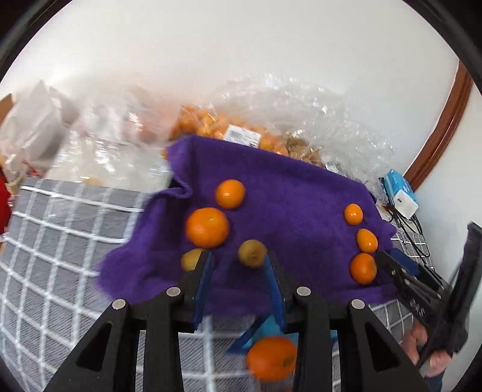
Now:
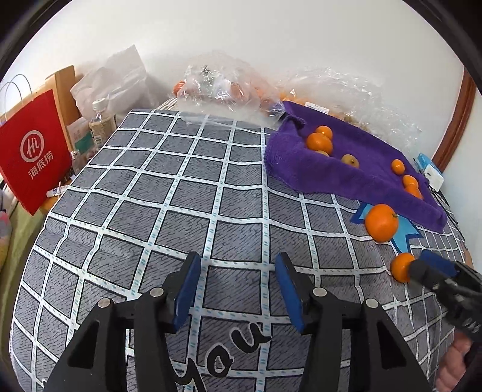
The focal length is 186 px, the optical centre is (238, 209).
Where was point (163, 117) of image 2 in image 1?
[43, 196]
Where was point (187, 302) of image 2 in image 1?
on the gripper
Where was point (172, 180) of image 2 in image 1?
[45, 299]
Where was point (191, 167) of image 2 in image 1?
[56, 281]
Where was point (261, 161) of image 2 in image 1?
hidden
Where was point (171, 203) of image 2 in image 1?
[47, 327]
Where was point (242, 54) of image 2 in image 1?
[159, 65]
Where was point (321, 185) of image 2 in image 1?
hidden
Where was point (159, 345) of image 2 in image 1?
on the gripper
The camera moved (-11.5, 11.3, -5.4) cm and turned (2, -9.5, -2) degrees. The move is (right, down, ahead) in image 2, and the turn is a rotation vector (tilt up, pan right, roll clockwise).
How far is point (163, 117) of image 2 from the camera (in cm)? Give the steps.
Match in image 1: (43, 196)
Lens distortion: too large to triangulate
Depth ~ 23.0 cm
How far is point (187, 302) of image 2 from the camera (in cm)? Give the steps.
Match in image 1: it moves with the camera, so can't triangulate
Depth ~ 7.8 cm
